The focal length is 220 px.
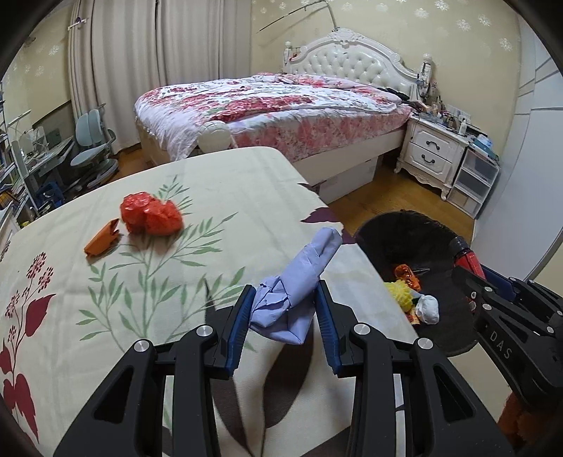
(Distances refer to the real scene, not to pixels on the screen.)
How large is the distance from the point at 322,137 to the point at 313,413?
3.114ft

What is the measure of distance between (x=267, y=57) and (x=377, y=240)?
11.409ft

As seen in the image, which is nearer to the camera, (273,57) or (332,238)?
(332,238)

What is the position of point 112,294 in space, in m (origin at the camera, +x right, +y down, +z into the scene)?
(-0.164, 0.056, 0.155)

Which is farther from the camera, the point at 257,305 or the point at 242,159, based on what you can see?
the point at 242,159

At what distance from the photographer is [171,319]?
14.8 centimetres

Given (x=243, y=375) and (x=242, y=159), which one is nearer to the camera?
(x=243, y=375)

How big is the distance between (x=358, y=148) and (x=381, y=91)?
2.481ft

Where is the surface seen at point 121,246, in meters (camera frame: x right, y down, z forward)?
(-0.187, 0.012, 0.200)

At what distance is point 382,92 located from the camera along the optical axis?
1299 mm

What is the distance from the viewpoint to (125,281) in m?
0.167

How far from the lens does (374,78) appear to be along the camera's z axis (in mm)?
1632

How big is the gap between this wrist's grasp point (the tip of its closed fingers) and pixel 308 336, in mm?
48

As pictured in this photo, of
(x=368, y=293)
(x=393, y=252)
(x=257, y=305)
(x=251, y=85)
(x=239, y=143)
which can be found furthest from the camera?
(x=251, y=85)

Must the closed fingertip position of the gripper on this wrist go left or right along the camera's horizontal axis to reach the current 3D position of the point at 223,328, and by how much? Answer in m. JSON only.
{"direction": "left", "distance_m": 0.023}

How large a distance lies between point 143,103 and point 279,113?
1384mm

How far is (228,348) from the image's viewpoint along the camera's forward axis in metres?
0.069

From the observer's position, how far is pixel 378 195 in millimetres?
1446

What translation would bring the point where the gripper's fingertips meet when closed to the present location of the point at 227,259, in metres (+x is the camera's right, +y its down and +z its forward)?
(-0.051, -0.014, 0.065)

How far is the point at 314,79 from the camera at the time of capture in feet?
4.903

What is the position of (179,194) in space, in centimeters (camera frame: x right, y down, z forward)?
(-14.2, -5.8, 27.1)

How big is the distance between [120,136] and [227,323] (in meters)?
3.057

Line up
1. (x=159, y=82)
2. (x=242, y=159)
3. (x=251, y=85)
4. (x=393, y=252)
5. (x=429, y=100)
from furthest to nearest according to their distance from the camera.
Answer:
(x=159, y=82) > (x=429, y=100) > (x=251, y=85) > (x=393, y=252) > (x=242, y=159)

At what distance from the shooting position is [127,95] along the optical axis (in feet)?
5.502

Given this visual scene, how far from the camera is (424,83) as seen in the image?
129.0 cm

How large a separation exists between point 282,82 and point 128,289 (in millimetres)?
2235

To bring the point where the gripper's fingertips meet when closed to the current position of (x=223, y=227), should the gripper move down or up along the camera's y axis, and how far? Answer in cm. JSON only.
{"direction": "up", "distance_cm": 4.4}
